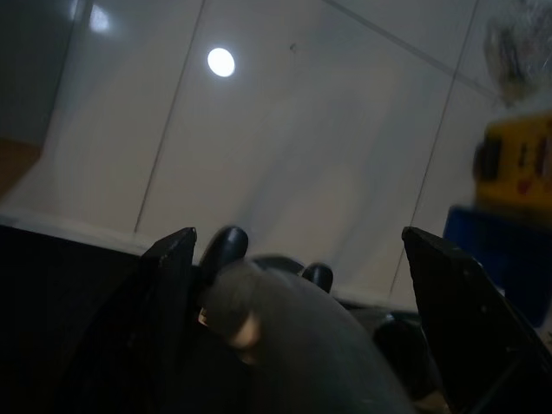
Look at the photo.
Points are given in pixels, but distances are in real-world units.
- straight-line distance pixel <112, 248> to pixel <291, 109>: 42.0cm
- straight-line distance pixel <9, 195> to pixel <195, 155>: 29.5cm
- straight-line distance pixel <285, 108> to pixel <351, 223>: 28.6cm
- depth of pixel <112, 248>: 61.1cm
